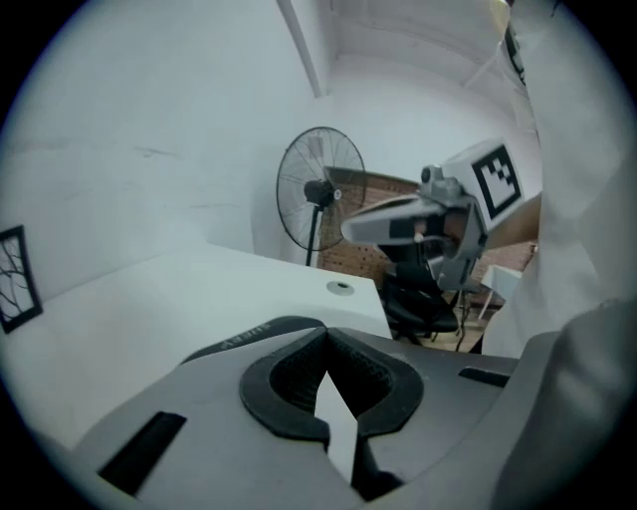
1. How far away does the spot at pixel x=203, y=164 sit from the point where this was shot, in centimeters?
About 39.1 cm from the camera.
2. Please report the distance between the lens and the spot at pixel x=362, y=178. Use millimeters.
Around 1063 mm.
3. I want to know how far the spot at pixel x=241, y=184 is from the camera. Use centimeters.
Estimated at 60.6 cm.
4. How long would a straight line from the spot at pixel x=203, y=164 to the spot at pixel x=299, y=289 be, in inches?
That's roughly 20.7 in.
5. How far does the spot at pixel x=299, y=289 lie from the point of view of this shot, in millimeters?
Around 322 mm.
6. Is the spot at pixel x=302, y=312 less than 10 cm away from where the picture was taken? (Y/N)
N.
